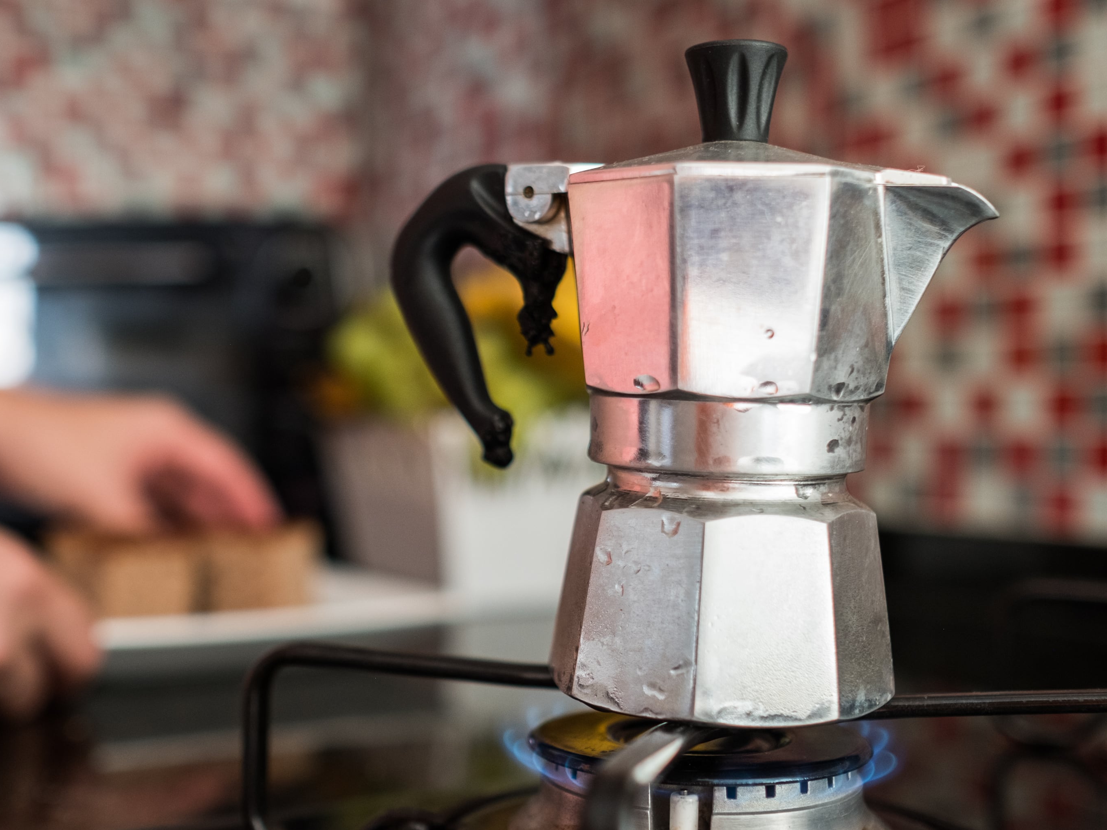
1. Longest dimension, the stove burner at x=706, y=755 vs the aluminum coffee maker at x=705, y=392: which is greater?
aluminum coffee maker
2. Estimate how far from the lens the aluminum coffee maker at x=705, y=392 is. Answer in m. Round it.
0.41
3. Would you mind estimating how wide the coffee maker lower chamber at x=724, y=565 is in m? Round it.
0.08
4. Determine the distance from the aluminum coffee maker at x=705, y=392 to the stove burner at x=706, y=755. Answer in m. Round it.
0.09
5. Which object has the greater depth, the white plate at x=299, y=622 or the stove burner at x=706, y=755?
white plate
